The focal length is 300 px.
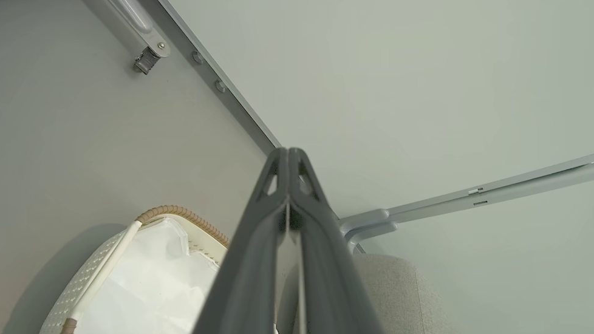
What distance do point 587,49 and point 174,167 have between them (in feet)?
2.64

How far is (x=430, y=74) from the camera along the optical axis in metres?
0.62

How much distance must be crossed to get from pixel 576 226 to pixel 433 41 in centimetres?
68.7

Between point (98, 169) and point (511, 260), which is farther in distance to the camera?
point (511, 260)

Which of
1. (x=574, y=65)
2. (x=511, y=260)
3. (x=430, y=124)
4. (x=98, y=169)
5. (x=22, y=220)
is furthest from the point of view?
(x=511, y=260)

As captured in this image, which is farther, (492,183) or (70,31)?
(492,183)

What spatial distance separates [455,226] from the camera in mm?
922

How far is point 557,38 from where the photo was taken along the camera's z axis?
1.703 feet

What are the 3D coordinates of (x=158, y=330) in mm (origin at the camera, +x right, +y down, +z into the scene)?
(-201, 239, 434)

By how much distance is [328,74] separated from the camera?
659 millimetres

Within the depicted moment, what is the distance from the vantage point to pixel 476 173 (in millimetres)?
780

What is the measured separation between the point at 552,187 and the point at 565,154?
10.7cm

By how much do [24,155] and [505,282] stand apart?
4.394ft

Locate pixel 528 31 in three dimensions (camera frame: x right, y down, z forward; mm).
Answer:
(418, -243, 525)

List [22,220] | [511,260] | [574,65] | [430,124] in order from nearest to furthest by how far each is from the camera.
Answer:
[22,220]
[574,65]
[430,124]
[511,260]

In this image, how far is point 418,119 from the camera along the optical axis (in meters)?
0.70

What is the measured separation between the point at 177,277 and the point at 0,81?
0.39m

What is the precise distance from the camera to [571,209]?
79.4cm

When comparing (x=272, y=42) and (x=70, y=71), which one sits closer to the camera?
(x=70, y=71)

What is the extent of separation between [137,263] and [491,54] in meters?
0.72

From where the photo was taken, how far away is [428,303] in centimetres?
61.8

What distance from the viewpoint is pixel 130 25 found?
520 mm

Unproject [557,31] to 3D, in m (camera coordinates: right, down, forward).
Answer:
(0.460, -0.239, 0.511)
